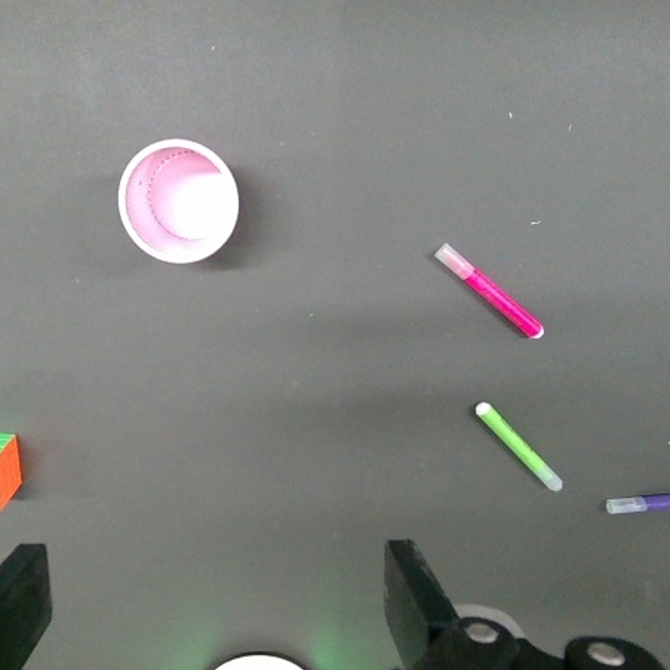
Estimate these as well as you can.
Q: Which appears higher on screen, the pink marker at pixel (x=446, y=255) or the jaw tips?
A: The pink marker at pixel (x=446, y=255)
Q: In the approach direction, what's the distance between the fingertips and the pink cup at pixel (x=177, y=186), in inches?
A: About 14.3 inches
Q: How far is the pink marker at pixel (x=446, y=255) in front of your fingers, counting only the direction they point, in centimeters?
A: About 37.9 centimeters
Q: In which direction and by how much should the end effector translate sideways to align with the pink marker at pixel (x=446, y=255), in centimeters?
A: 18.7 centimeters to the right
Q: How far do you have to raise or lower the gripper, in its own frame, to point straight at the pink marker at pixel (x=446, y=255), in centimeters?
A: 12.8 centimeters up
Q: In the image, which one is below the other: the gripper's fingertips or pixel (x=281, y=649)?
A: Pixel (x=281, y=649)
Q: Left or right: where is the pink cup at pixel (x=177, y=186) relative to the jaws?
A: Left
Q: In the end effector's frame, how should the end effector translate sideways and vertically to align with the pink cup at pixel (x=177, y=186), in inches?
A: 2.3 inches to the left; 7.4 inches up
